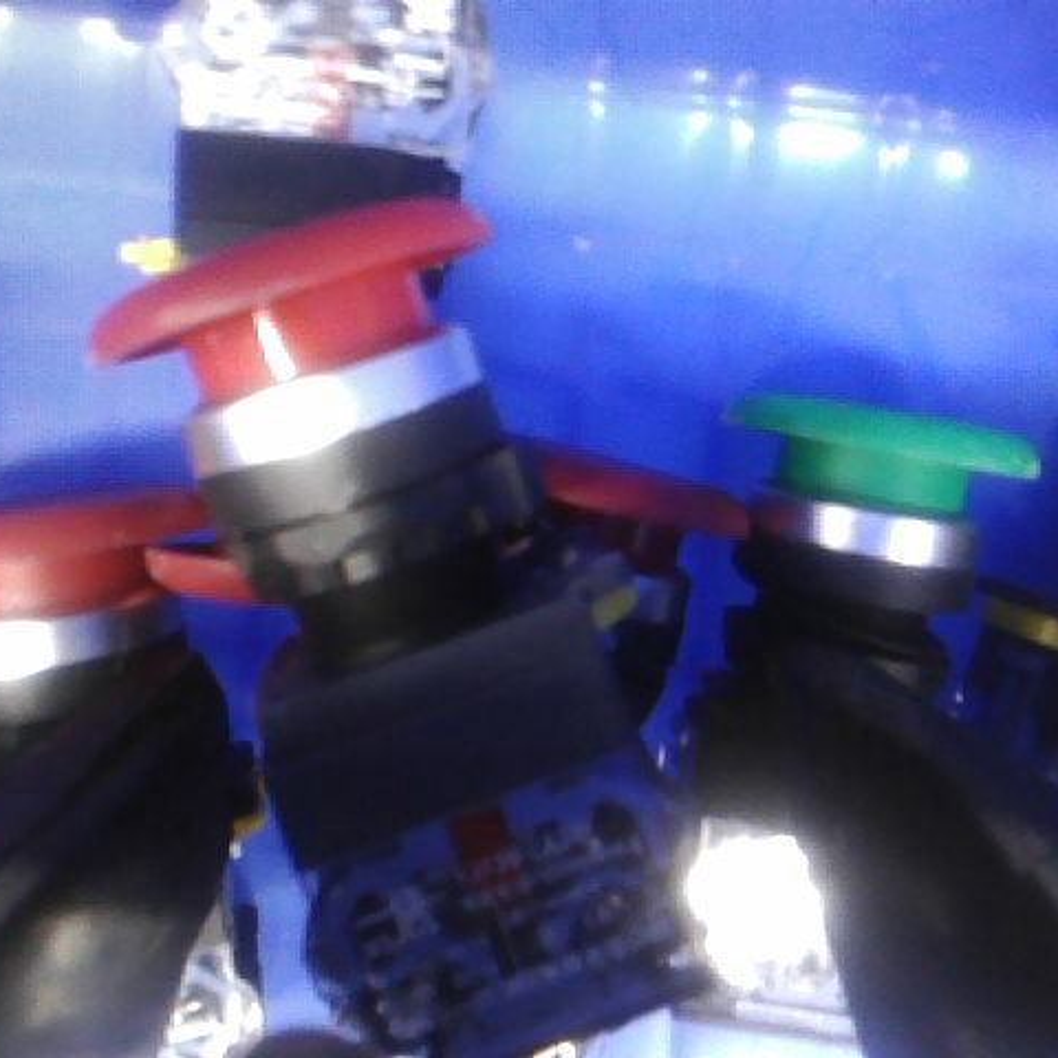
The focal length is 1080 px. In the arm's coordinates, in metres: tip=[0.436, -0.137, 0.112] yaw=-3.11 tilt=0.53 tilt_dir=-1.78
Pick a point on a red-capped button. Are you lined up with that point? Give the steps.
Red-capped button: pixel (646, 508)
Spot straight below the gripper: (495, 793)
Error right in the image ≈ 0.015 m
Error up in the image ≈ 0.032 m
Image right, in the arm's axes = (cos(yaw), sin(yaw)) = (cos(-3.11), sin(-3.11)) = (-1.000, -0.032)
Image up, in the arm's axes = (-sin(yaw), cos(yaw)) = (0.032, -1.000)
Move = error right × image right + error up × image up = 0.015 × (-1.000, -0.032) + 0.032 × (0.032, -1.000) = (-0.014, -0.032) m
New position = tip + move = (0.436, -0.137) + (-0.014, -0.032) = (0.422, -0.169) m
Length of the move = √((-0.014)² + (-0.032)²) = 0.035 m
Lined up (within 0.02 m)? 0.035 ≥ 0.02, so no
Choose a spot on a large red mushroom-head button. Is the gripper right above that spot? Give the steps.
Large red mushroom-head button: pixel (318, 296)
Spot straight below the gripper: (495, 793)
Error right in the image ≈ -0.022 m
Error up in the image ≈ 0.044 m
Image right, in the arm's axes = (cos(yaw), sin(yaw)) = (cos(-3.11), sin(-3.11)) = (-1.000, -0.032)
Image up, in the arm's axes = (-sin(yaw), cos(yaw)) = (0.032, -1.000)
Move = error right × image right + error up × image up = -0.022 × (-1.000, -0.032) + 0.044 × (0.032, -1.000) = (0.023, -0.043) m
New position = tip + move = (0.436, -0.137) + (0.023, -0.043) = (0.459, -0.180) m
Length of the move = √(0.023² + (-0.043)²) = 0.049 m
Lined up (within 0.02 m)? 0.049 ≥ 0.02, so no
